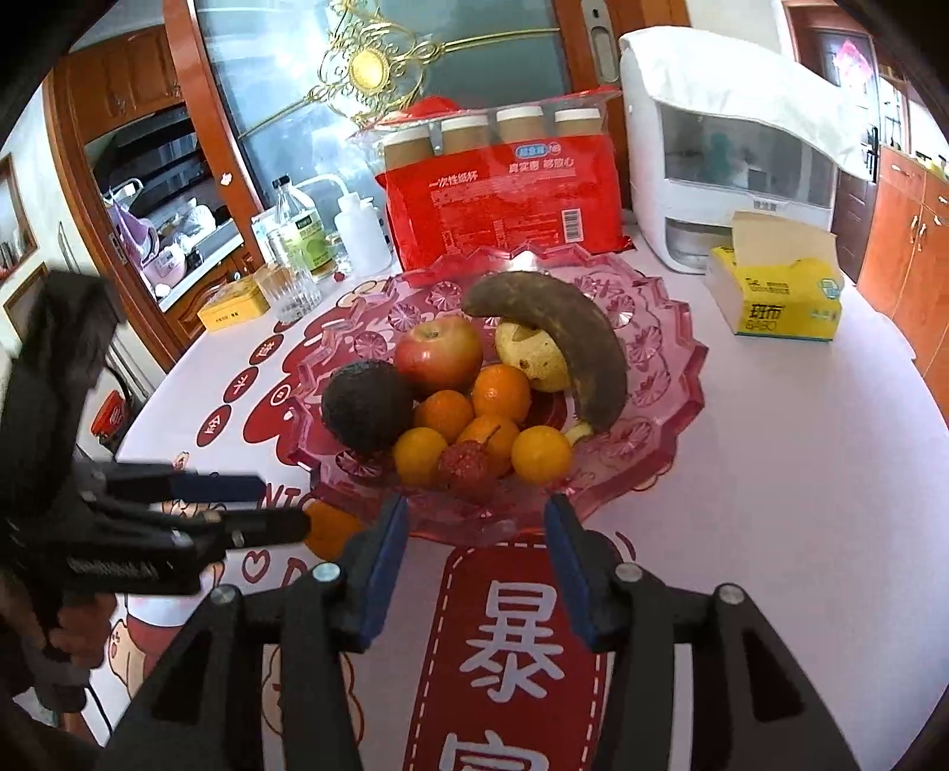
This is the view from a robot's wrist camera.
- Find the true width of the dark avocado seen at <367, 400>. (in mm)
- Somewhere near 53 millimeters.
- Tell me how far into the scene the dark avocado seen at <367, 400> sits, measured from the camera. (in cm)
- Around 19.0 centimeters.
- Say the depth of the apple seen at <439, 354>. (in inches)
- Somewhere near 9.6 inches.
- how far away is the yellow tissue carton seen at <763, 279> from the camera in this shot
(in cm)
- That's 23.6 centimeters.
